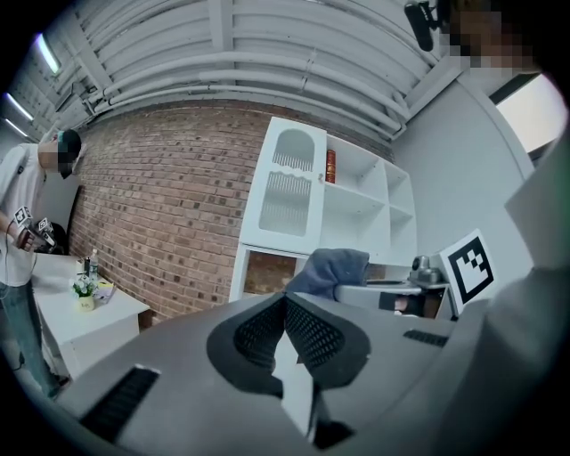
- depth at the spot at 398,241 (centimeters): 76.0
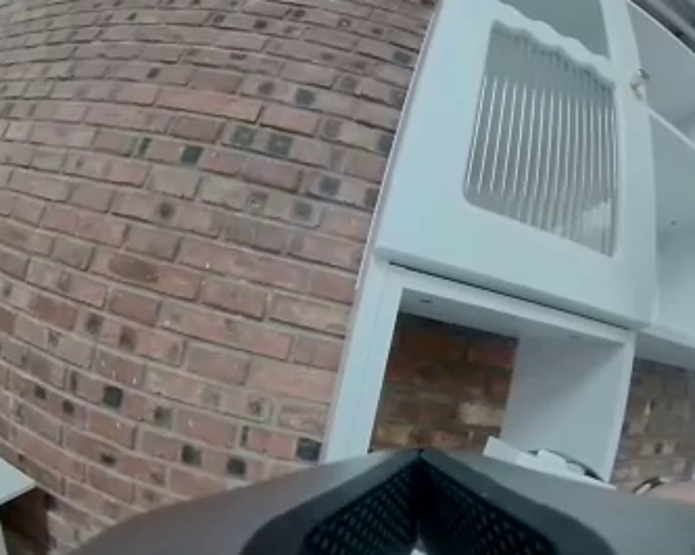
- depth at the spot at 658,209 (centimeters): 45.6
